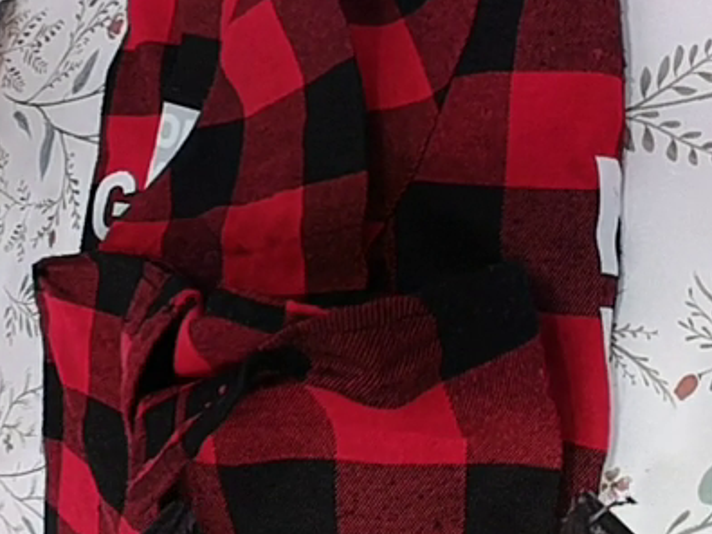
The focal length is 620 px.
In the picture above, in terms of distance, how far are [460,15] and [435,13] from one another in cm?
1.1

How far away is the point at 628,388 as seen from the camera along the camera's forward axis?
175 mm

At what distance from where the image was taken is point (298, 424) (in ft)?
0.596

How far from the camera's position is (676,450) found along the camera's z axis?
16.5 centimetres

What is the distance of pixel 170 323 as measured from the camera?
0.598 ft

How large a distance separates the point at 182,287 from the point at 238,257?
0.024 m

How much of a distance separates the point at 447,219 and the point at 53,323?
18.7 cm

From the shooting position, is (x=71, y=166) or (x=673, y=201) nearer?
(x=673, y=201)

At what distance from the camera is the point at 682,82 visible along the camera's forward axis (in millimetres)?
174

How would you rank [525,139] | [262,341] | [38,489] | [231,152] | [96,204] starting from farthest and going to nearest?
[38,489] → [96,204] → [231,152] → [525,139] → [262,341]

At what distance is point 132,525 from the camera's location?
8.42 inches

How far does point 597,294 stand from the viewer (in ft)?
0.553

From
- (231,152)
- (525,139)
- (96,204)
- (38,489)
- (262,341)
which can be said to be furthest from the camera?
(38,489)

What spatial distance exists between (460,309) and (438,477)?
0.059 metres

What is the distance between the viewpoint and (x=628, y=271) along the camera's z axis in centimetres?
17.9

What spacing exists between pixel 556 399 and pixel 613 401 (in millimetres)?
22

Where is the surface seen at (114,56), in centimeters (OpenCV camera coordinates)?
(-13.0, -11.0, 29.8)

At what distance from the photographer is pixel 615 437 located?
0.175m

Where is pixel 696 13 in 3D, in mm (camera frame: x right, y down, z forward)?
(115, -83, 172)

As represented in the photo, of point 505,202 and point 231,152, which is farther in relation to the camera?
point 231,152

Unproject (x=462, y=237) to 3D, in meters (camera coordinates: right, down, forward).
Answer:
(0.033, -0.009, 0.191)

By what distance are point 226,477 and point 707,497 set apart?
15.3 centimetres

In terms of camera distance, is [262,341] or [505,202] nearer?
[262,341]
